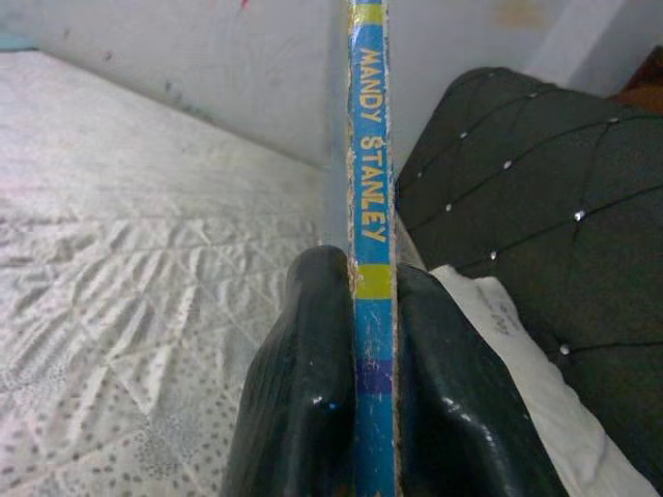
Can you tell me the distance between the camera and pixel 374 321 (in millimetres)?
71

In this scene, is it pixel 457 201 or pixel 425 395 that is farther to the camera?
pixel 457 201

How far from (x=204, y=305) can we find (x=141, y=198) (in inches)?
12.38

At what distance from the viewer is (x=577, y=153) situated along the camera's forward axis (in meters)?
0.833

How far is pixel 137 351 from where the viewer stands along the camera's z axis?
1.771 ft

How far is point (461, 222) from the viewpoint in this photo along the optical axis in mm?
1088

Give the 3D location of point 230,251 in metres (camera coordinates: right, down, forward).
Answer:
(-0.210, 0.007, 0.826)

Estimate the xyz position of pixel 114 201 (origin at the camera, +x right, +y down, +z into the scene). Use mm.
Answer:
(-419, -87, 789)

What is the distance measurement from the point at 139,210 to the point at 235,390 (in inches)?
16.92

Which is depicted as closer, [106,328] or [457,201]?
[106,328]

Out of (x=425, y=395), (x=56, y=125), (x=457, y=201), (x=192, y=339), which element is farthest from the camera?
(x=457, y=201)

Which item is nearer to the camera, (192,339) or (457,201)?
(192,339)

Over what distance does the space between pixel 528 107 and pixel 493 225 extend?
0.309 meters

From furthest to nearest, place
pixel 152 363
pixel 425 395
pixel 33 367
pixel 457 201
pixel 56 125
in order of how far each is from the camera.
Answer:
1. pixel 457 201
2. pixel 56 125
3. pixel 152 363
4. pixel 33 367
5. pixel 425 395

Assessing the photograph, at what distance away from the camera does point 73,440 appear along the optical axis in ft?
1.379

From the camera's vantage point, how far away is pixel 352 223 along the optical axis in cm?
7.9

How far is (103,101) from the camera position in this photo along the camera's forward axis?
1.146 meters

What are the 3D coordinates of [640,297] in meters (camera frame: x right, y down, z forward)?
(0.454, 0.075, 0.634)

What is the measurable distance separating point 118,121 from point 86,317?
72.4cm

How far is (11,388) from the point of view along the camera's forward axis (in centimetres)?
43.6

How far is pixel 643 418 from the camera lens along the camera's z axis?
574 millimetres

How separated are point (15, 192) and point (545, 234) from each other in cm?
95.2

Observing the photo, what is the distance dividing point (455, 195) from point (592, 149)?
38.3 centimetres
